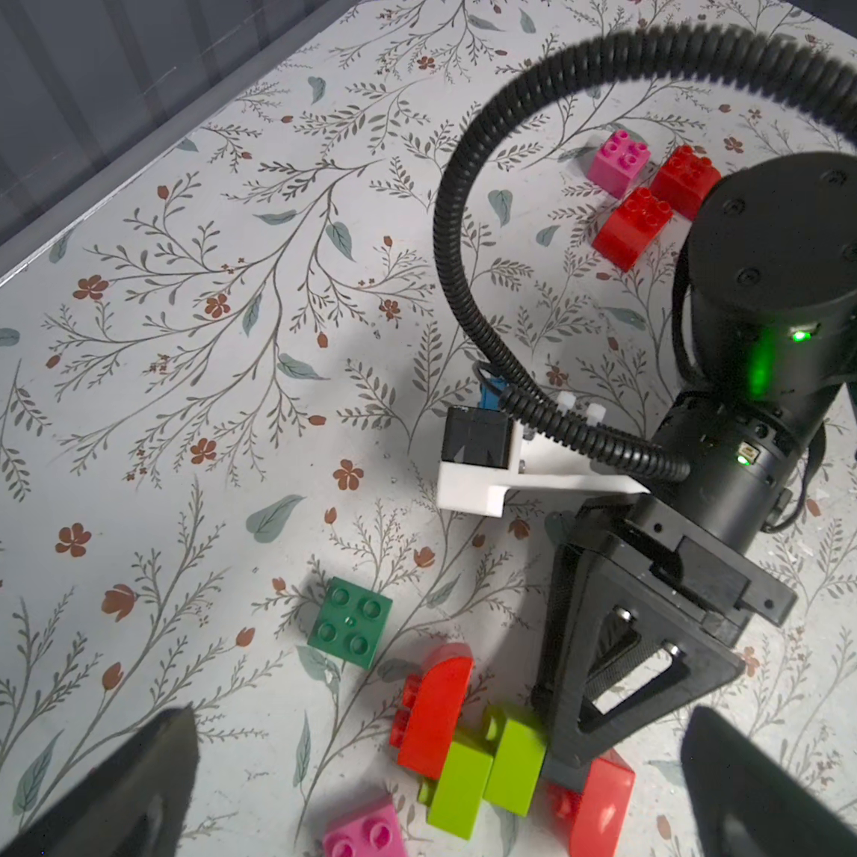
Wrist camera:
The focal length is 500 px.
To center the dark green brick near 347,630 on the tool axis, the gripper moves 4.0 cm left and 9.2 cm down.
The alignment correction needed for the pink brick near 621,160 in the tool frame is 13.7 cm right and 9.7 cm up.
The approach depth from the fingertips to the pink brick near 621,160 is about 34.7 cm.
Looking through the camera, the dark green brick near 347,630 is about 23.7 cm away.
